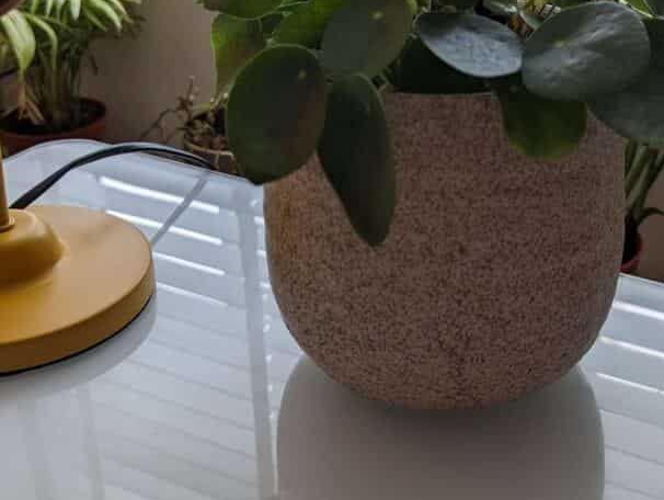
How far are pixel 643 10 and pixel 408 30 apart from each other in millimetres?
169

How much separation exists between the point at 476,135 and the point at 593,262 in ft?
0.34

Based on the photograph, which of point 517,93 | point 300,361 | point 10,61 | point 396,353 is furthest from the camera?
point 10,61

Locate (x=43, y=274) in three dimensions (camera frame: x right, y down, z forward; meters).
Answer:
(-0.19, 0.02, 0.72)

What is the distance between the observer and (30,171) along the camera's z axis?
0.93 meters

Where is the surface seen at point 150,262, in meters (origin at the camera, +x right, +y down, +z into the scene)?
(-0.12, 0.01, 0.75)

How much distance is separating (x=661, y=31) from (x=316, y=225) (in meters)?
0.19

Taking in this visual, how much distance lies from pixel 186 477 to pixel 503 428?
174mm

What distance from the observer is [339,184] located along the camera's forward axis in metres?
0.45

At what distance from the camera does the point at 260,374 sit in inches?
26.4

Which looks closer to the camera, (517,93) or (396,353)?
(517,93)

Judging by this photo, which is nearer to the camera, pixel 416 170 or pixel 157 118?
pixel 416 170

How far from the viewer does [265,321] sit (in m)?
0.73

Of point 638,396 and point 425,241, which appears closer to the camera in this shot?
point 425,241

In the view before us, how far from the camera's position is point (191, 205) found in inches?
34.7

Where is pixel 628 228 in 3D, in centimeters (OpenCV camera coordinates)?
(29, -2, 106)

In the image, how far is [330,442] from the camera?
0.61 meters

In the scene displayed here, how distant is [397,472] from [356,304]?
10cm

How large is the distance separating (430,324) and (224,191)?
1.29 ft

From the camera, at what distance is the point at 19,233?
72 cm

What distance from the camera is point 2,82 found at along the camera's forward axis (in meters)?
1.42

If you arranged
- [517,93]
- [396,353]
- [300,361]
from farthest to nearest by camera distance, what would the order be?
1. [300,361]
2. [396,353]
3. [517,93]

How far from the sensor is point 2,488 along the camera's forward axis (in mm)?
575
